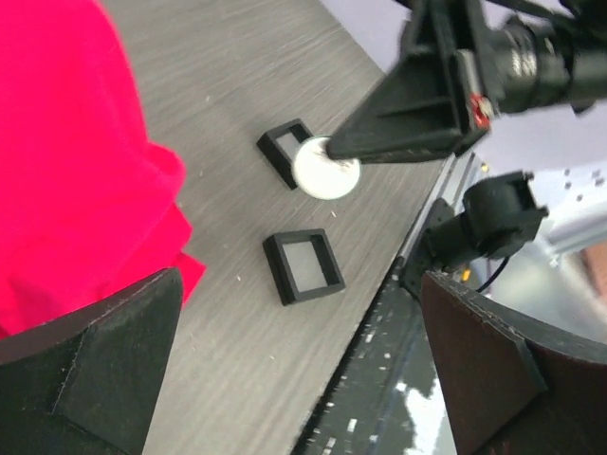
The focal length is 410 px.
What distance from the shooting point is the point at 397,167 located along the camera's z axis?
0.620 metres

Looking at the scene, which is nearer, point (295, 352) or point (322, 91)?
point (295, 352)

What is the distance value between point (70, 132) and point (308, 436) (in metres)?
0.297

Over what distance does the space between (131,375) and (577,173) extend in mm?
499

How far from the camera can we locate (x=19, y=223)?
23.3cm

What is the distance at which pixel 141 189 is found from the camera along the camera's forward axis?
0.281 m

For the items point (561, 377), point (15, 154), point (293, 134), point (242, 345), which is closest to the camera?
point (561, 377)

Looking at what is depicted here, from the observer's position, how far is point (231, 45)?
524 millimetres

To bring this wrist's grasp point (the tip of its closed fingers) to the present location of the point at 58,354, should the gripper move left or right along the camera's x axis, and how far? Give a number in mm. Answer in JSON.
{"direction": "left", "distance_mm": 44}

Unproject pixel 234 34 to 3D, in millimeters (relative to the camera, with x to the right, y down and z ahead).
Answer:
(-90, -254, 538)

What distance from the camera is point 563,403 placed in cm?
6.6

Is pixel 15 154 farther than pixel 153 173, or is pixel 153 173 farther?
pixel 153 173

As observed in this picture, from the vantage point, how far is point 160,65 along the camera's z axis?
17.44 inches

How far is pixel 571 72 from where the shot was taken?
0.257 m

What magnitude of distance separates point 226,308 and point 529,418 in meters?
0.307

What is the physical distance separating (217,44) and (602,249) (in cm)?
87.3

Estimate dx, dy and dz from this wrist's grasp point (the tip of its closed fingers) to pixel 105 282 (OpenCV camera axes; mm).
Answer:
(-125, 17, 113)

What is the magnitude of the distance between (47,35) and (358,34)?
0.607 m

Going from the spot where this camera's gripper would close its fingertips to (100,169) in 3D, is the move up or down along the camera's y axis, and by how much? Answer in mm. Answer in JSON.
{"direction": "up", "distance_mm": 55}

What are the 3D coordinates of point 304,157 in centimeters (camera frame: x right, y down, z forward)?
(0.1, -4.4, 26.1)

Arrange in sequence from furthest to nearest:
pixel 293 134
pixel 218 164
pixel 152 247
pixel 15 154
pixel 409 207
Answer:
pixel 409 207, pixel 293 134, pixel 218 164, pixel 152 247, pixel 15 154

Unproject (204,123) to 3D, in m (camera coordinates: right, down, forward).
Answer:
(-0.106, -0.111, 0.441)

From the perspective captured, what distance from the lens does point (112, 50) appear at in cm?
24.5

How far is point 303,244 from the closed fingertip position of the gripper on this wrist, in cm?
29.5

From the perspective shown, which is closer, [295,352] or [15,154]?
[15,154]

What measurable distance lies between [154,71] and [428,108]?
0.310 meters

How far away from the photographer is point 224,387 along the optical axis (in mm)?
330
